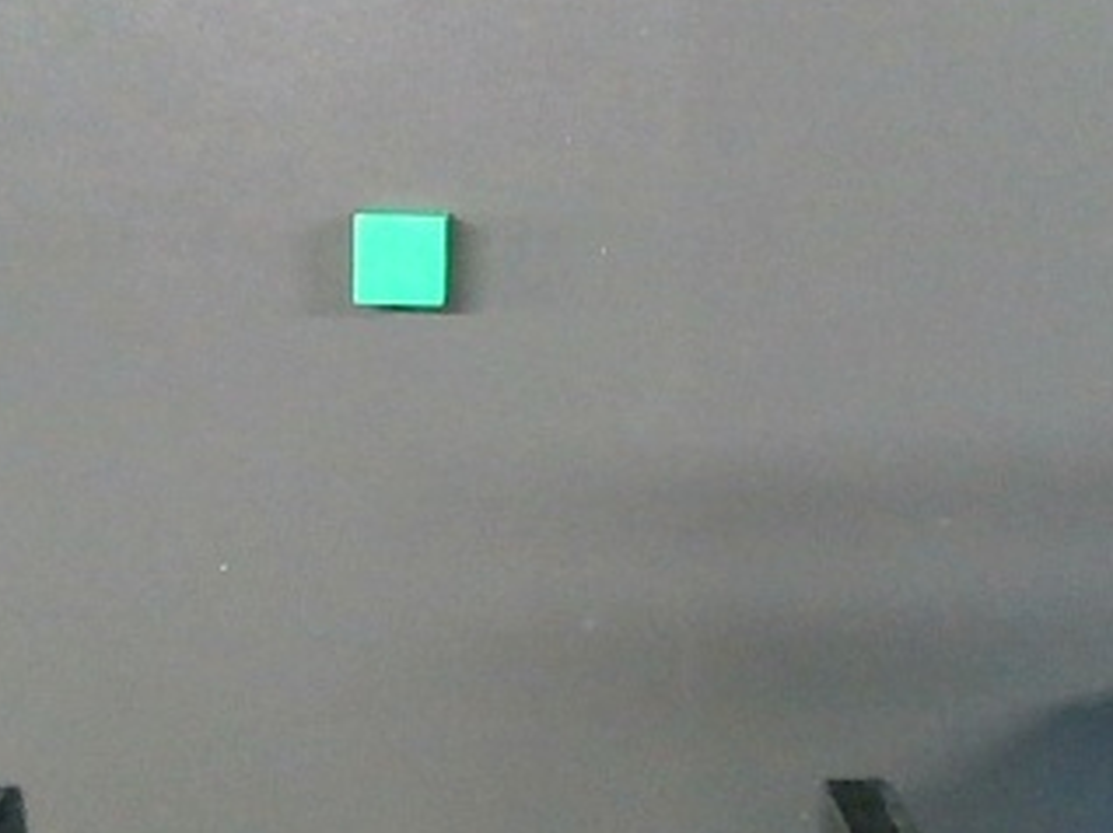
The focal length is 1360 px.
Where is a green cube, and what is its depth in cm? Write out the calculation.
Location: (400, 250)
Opposite edges: (351, 257), (445, 262)
Span in pixels = √((445 - 351)² + (262 - 257)²) = 94 px
Actual span ≈ 3.7 cm
Distance = focal length × actual span / span in pixels = 1360 × 3.7 / 94 = 53.5 cm
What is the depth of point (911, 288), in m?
0.561
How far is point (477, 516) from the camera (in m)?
0.580
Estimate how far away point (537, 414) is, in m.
0.572
